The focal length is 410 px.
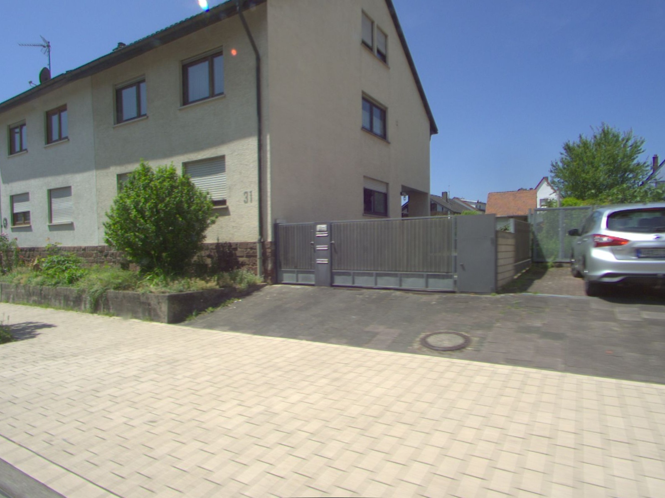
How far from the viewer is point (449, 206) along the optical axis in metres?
66.9

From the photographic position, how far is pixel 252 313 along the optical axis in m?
7.98

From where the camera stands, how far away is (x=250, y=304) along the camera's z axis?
8603 mm

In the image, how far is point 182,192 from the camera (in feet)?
30.9

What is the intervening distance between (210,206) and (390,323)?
532 centimetres

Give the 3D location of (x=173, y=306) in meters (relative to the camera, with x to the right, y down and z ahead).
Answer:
(-3.10, 1.09, 7.92)

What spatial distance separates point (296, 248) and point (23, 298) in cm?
786

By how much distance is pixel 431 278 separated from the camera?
8109mm

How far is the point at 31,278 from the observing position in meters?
11.3

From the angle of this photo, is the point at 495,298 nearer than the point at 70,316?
Yes

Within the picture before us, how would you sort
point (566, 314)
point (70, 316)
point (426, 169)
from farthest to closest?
point (426, 169) > point (70, 316) > point (566, 314)

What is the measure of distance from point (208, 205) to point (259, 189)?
1.36m

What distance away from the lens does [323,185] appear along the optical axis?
12.1m

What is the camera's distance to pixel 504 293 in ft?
24.8

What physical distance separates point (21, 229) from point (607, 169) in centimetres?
2994

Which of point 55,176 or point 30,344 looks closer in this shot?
point 30,344

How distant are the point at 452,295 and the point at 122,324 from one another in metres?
6.38

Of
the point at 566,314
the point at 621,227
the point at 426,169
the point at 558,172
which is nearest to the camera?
the point at 566,314

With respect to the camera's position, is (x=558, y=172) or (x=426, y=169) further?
(x=558, y=172)

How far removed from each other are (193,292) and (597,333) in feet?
23.0

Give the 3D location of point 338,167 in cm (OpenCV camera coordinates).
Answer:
(18, -245, 1287)

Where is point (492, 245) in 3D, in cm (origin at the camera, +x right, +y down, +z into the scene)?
(291, -6, 747)

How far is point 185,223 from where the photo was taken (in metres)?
9.18
